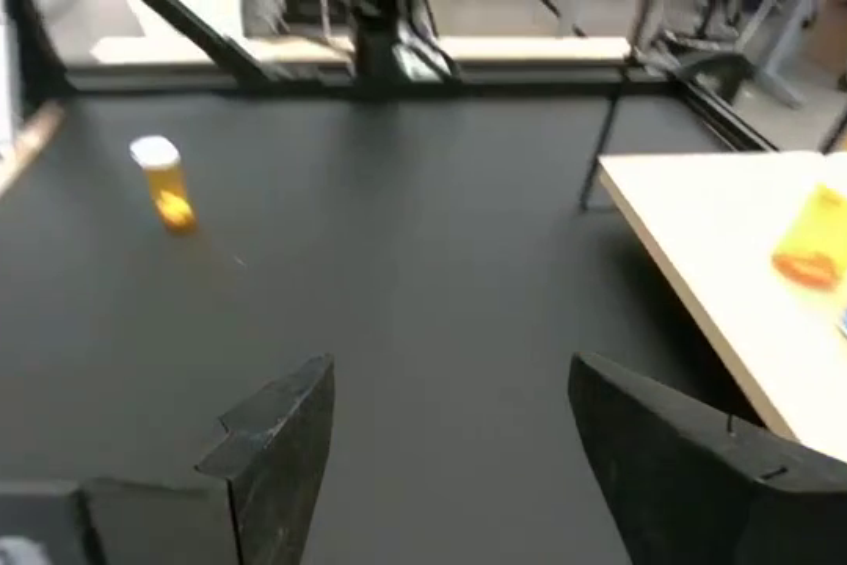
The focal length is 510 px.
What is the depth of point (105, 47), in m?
0.617
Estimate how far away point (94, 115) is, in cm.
52.5
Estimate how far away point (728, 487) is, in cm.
6.1
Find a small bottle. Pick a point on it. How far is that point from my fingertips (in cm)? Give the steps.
Where the fingertips would meet: pixel (452, 372), depth ≈ 10.9 cm
Small bottle: pixel (154, 151), depth ≈ 36.5 cm
Forward = object depth - fingertip depth = 36.5 - 10.9 = 25.6 cm
Right of the fingertips ≈ -19.0 cm
Down from the fingertips ≈ -11.6 cm
Distance = √(forward² + right² + down²) = √(25.6² + (-19.0)² + (-11.6)²) = 33.9 cm
